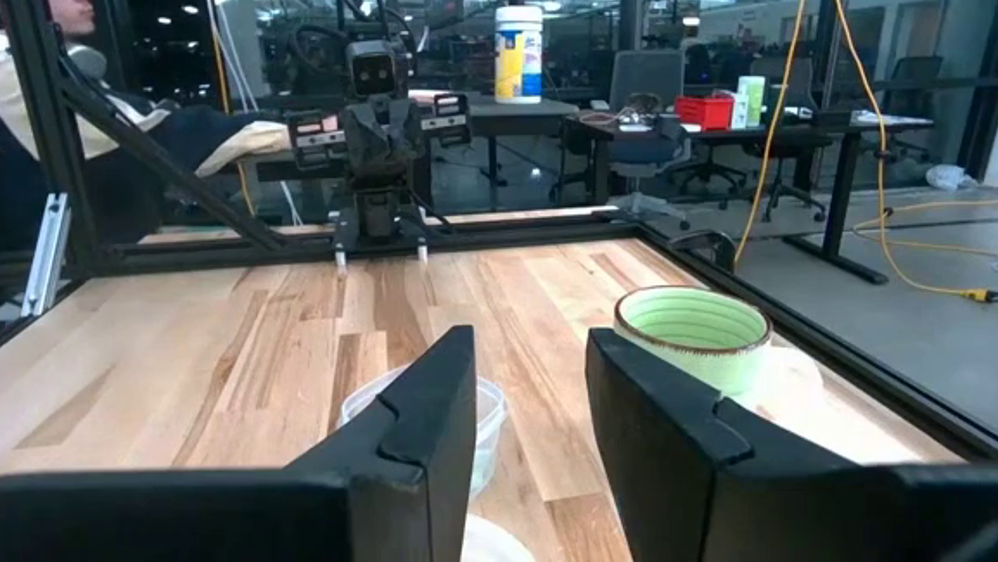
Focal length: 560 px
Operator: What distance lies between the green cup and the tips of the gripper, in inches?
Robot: 11.2
